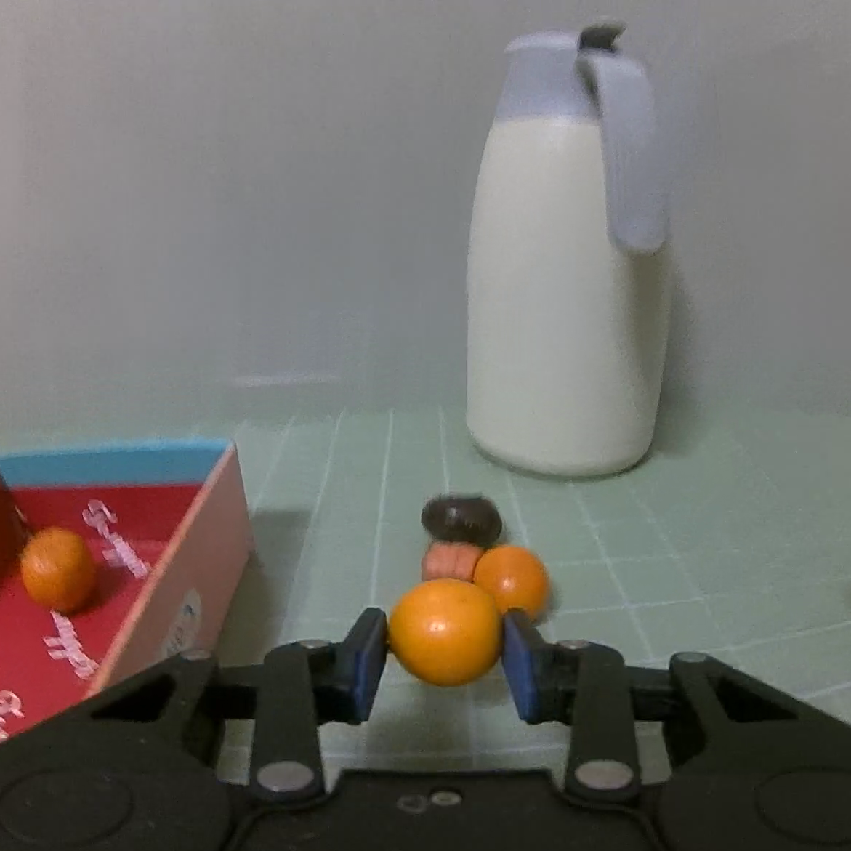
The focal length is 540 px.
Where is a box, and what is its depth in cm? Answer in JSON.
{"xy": [183, 552], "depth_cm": 17.0}
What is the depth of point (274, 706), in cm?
7.8
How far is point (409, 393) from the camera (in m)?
0.46
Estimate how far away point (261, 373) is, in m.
0.45
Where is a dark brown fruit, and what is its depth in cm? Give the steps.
Location: (469, 519)
Edges: (421, 512), (502, 524)
Size in pixels = √((502 − 421)² + (524 − 512)²) = 82 px
True size ≈ 3.8 cm
Depth = focal length × true size / size in pixels = 540 × 3.8 / 82 = 25.0 cm
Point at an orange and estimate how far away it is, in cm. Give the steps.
Location: (445, 624)
Edges: (445, 578), (445, 685)
Size in pixels = 685 − 578 = 107 px
True size ≈ 2.9 cm
Depth = focal length × true size / size in pixels = 540 × 2.9 / 107 = 14.6 cm
